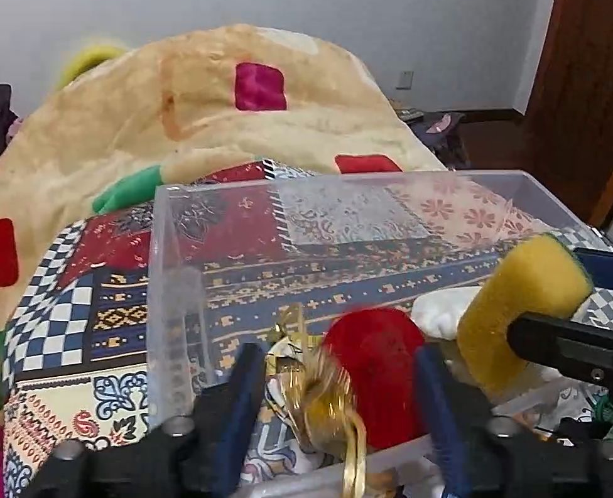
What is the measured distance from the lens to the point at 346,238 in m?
0.25

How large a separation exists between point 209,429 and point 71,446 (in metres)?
0.04

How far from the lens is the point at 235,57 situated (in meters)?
0.56

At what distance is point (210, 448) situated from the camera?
75 mm

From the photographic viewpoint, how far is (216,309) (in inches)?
9.07

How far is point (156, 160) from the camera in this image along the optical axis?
479mm

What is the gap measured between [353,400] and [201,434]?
62mm

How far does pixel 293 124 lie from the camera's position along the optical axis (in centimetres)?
53.5

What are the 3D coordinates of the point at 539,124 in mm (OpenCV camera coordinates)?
(1305, -719, 1819)

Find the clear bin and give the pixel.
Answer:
[229, 252]

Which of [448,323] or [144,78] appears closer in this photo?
[448,323]

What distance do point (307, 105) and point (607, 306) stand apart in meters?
0.53

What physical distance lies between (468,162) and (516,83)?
910mm

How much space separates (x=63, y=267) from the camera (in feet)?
0.98

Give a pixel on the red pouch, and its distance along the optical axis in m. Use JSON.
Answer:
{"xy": [380, 372], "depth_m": 0.130}

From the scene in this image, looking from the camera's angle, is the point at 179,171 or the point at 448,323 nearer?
the point at 448,323

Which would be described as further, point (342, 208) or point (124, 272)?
point (124, 272)

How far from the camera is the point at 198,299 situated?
231 mm

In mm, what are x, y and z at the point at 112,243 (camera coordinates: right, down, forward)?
(-160, -5, 291)
